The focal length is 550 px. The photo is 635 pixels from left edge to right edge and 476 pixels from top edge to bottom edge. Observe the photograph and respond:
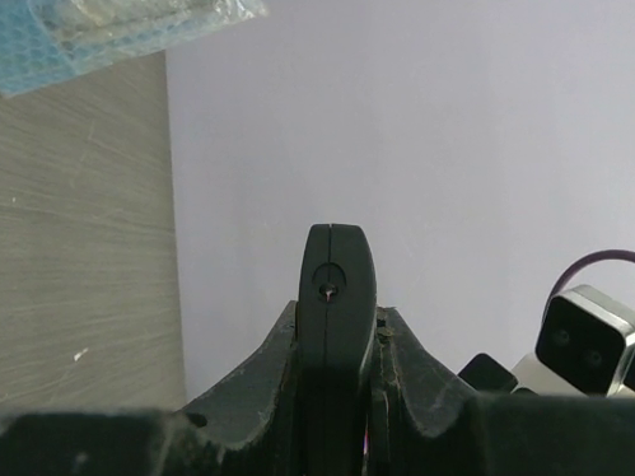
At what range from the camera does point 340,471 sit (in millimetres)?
100

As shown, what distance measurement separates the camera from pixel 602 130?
835mm

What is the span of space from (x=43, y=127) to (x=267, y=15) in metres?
0.48

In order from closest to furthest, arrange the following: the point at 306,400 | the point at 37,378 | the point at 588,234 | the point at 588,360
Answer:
1. the point at 306,400
2. the point at 588,360
3. the point at 37,378
4. the point at 588,234

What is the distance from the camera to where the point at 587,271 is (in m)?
0.82

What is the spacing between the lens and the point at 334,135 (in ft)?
2.85

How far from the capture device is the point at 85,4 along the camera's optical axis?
0.40 meters

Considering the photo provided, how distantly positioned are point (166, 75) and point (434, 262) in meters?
0.51

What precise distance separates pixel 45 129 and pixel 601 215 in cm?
75.9

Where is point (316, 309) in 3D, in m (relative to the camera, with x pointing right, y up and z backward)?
(0.000, -0.013, -0.098)

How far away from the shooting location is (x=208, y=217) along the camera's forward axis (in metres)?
0.87

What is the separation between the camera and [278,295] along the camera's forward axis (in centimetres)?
85.9

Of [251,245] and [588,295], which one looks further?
[251,245]

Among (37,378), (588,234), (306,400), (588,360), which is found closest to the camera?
(306,400)

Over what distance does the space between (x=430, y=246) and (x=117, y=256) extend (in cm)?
45.2

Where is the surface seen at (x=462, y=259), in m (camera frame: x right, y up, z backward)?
(0.227, -0.033, -0.841)

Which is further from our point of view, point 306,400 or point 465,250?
point 465,250

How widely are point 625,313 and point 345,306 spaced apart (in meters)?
0.21

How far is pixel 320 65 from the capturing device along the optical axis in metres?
0.88

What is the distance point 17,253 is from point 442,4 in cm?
71.5

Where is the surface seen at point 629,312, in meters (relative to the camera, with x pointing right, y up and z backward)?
(0.149, -0.036, -0.251)

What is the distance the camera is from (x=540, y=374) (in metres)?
0.27

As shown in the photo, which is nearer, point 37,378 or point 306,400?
point 306,400
